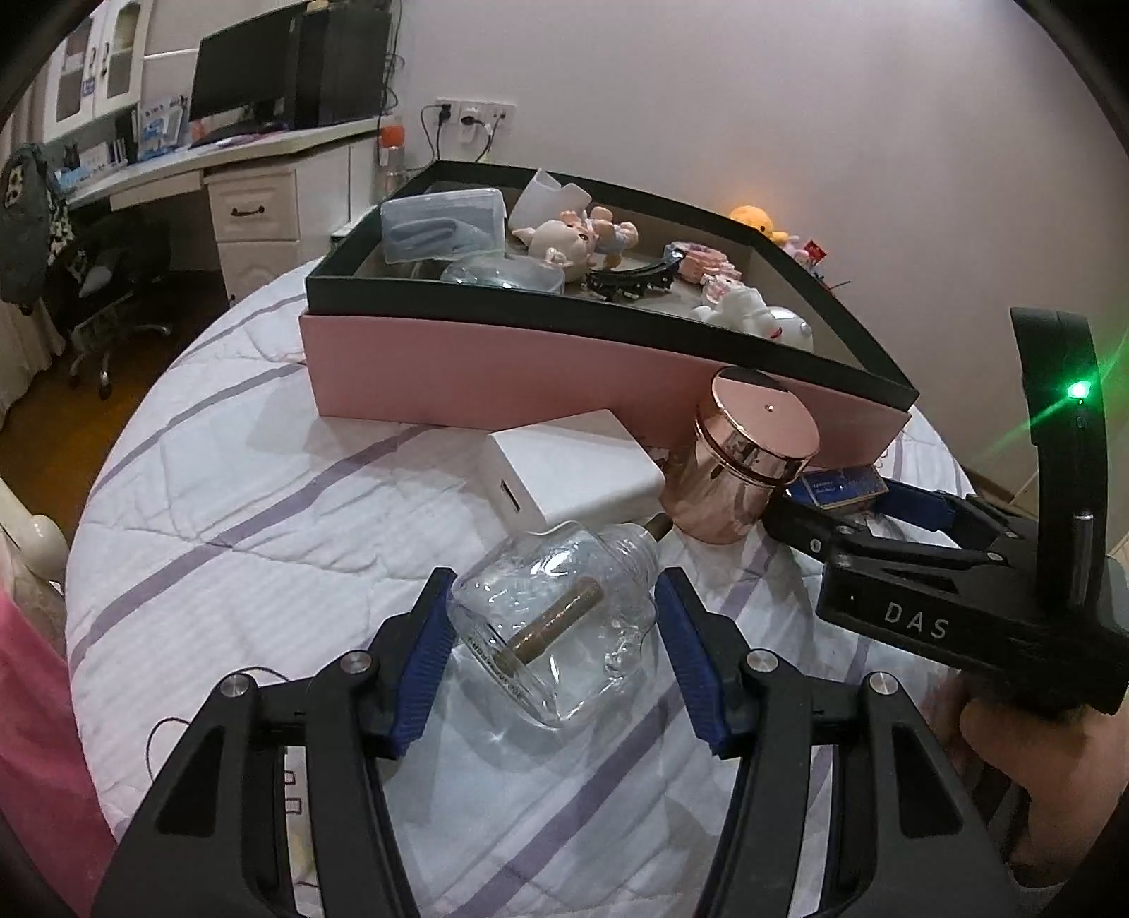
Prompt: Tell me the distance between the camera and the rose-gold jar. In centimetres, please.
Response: 12.2 centimetres

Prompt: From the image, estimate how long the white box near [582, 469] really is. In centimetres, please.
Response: 5.6 centimetres

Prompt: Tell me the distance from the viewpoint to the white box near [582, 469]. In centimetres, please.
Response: 13.7 centimetres

